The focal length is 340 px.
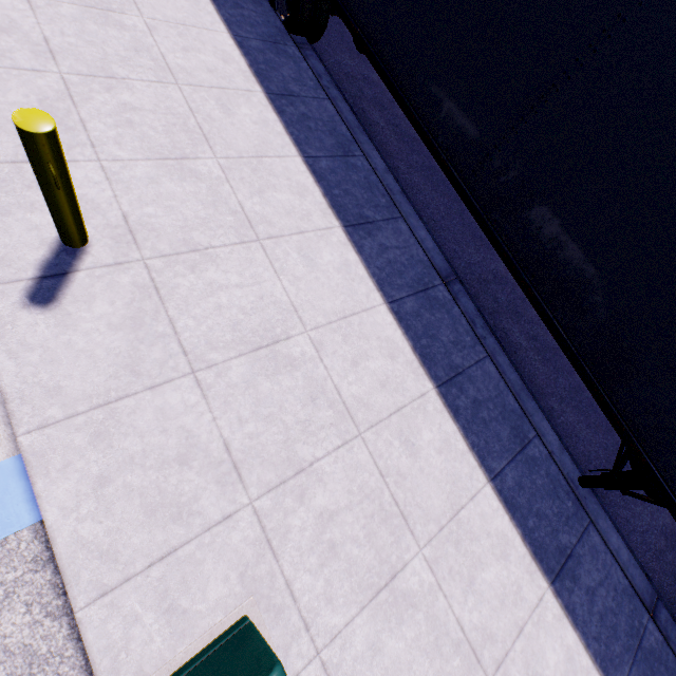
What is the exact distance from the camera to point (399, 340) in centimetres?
431

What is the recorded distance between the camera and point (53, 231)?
307cm

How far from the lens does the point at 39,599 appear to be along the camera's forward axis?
226 cm

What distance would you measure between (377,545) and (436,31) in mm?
5805

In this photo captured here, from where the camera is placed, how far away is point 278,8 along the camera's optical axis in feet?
20.1

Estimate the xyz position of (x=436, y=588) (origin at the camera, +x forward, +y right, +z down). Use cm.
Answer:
(327, 95, 242)

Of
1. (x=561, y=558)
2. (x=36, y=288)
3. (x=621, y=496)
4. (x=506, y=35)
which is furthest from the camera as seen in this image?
(x=621, y=496)

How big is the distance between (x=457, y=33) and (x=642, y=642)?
24.7 ft

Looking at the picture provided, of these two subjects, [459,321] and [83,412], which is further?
[459,321]

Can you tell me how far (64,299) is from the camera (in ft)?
9.49

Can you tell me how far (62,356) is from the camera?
107 inches

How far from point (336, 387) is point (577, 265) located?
2960mm

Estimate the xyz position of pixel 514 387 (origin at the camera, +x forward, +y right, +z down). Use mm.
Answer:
(4859, 2544, 706)

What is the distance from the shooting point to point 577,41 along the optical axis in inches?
124

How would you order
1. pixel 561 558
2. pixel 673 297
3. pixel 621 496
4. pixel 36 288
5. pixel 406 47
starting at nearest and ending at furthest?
1. pixel 36 288
2. pixel 673 297
3. pixel 561 558
4. pixel 406 47
5. pixel 621 496

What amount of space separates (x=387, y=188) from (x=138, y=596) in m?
5.65

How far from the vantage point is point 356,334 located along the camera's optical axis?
4062 mm

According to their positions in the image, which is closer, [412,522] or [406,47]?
[412,522]

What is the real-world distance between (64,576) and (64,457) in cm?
77

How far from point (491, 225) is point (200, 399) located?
396 centimetres

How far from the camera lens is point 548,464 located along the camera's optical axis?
4570 mm

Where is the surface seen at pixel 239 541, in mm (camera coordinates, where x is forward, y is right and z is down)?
(2738, -800, 1647)

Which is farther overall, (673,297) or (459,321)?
(459,321)
